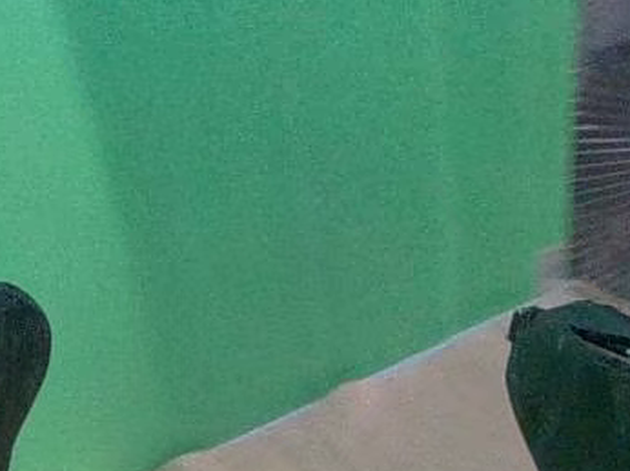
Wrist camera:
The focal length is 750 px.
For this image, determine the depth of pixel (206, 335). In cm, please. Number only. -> 35.4
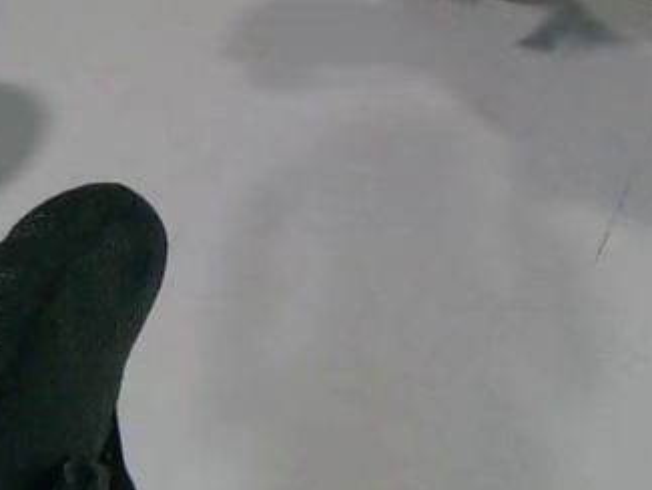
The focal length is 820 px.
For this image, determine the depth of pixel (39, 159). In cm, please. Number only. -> 29.0
